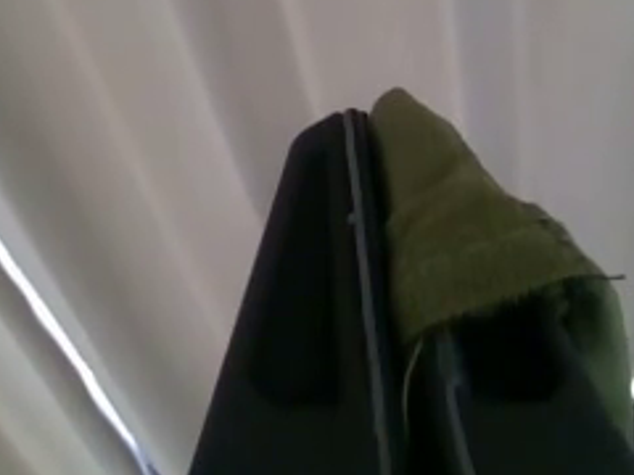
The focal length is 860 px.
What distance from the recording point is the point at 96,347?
2.594ft

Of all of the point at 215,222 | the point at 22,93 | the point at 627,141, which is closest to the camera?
the point at 22,93

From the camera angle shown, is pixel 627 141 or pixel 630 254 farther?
pixel 630 254

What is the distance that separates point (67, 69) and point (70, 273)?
17.7 centimetres

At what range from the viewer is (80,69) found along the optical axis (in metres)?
0.651

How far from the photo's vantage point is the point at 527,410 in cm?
8.6

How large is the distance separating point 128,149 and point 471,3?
0.300m

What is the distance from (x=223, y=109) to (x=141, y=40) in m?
0.080

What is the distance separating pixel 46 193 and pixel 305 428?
0.621 m

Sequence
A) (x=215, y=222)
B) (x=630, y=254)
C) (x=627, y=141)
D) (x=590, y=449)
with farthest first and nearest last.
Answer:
1. (x=630, y=254)
2. (x=627, y=141)
3. (x=215, y=222)
4. (x=590, y=449)

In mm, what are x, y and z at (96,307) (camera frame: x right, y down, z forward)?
(-196, 59, 774)

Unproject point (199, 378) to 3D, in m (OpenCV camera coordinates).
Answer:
(-0.126, 0.147, 0.938)

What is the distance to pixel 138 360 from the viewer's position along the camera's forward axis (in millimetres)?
854

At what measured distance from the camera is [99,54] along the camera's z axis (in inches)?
25.16

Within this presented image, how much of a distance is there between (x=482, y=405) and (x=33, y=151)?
606mm

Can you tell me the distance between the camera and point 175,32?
58.4 centimetres

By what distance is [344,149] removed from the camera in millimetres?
122

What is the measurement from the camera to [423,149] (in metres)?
0.119

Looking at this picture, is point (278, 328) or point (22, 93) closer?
point (278, 328)

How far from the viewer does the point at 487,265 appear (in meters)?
0.096

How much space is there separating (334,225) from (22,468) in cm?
97.7

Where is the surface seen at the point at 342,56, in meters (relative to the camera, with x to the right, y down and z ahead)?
(0.019, -0.151, 0.709)
